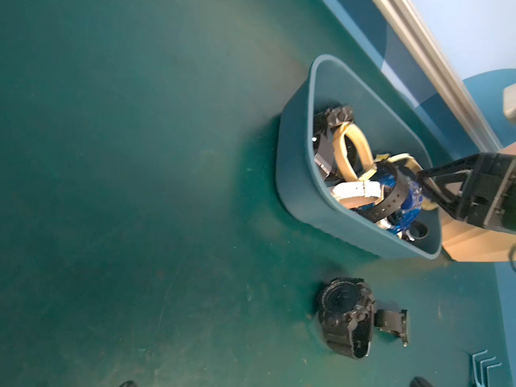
Query: If you stood in front of the camera looking at it, would the black watch be on your left?
1) yes
2) no
Result: 1
Query: To keep clear of the black watch, should the operator jog the gripper to the right or left, as seen in the camera image?
1) right
2) left
Result: 2
